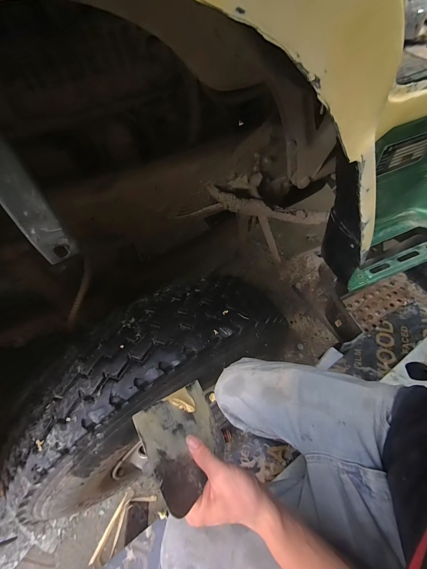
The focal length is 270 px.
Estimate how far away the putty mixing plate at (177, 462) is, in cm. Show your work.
Endpoints: (141, 410), (184, 516)
True size: about 15.4 cm
Size in pixels = sqrt((184 - 141)^2 + (516 - 410)^2) = 114 px
Distance from the camera = focal length * true size / size in pixels = 270 * 15.4 / 114 = 36.5 cm
